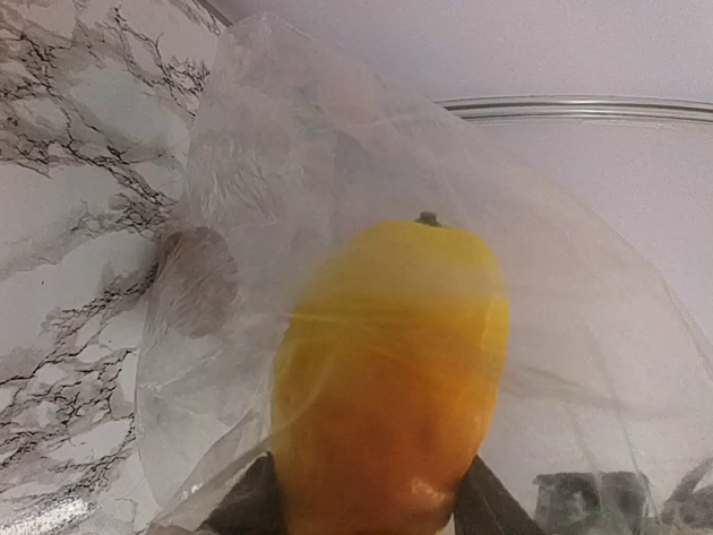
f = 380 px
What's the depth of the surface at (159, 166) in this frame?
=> roughly 28.8cm
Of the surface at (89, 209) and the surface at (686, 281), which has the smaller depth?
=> the surface at (89, 209)
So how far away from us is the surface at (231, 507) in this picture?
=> roughly 6.5cm
